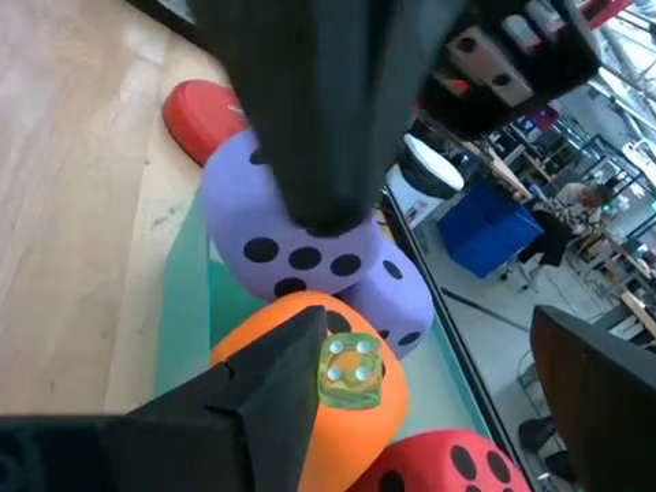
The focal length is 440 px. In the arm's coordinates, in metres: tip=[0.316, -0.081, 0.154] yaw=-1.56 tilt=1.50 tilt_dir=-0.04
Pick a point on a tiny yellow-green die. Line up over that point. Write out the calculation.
Tiny yellow-green die: pixel (353, 371)
Spot straight below the gripper: below the image
Error right in the image ~ -0.010 m
Error up in the image ~ -0.012 m (as if seen from straight overhead; perspective puts the point's pixel above the landing spot)
Image right, in the arm's axes = (cos(yaw), sin(yaw)) = (cos(-1.56), sin(-1.56)) = (0.011, -1.000)
Image up, in the arm's axes = (-sin(yaw), cos(yaw)) = (1.000, 0.011)
Move = error right * image right + error up * image up = -0.010 * (0.011, -1.000) + (-0.012) * (1.000, 0.011) = (-0.012, 0.010) m
New position = tip + move = (0.316, -0.081) + (-0.012, 0.010) = (0.304, -0.071) m
Distance to move = sqrt((-0.012)**2 + 0.010**2) = 0.016 m
Already lined up (within 0.02 m)? 0.016 < 0.02, so yes
